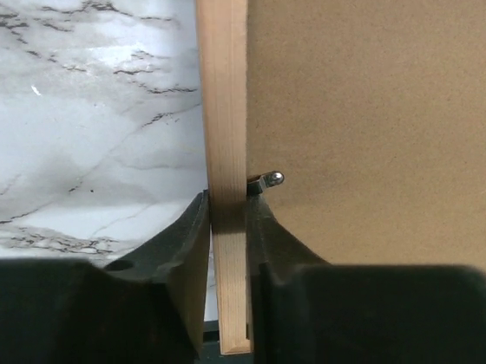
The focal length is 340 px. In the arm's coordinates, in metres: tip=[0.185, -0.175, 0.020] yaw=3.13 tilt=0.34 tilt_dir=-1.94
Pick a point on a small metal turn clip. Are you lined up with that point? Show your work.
Small metal turn clip: pixel (274, 178)
Going straight down, the gripper lands at: (232, 202)
Gap right in the image: about 0.018 m
Gap up in the image: about 0.011 m
Image right, in the arm's axes = (cos(yaw), sin(yaw)) = (cos(3.13), sin(3.13)) = (-1.000, 0.012)
Image up, in the arm's axes = (-sin(yaw), cos(yaw)) = (-0.012, -1.000)
Move = gap right * image right + gap up * image up = 0.018 * (-1.000, 0.012) + 0.011 * (-0.012, -1.000) = (-0.018, -0.011) m
Goal = tip + move = (0.185, -0.175) + (-0.018, -0.011) = (0.167, -0.186) m
Length of the move = sqrt((-0.018)^2 + (-0.011)^2) = 0.021 m
Lined up (within 0.02 m)? 0.021 >= 0.02, so no
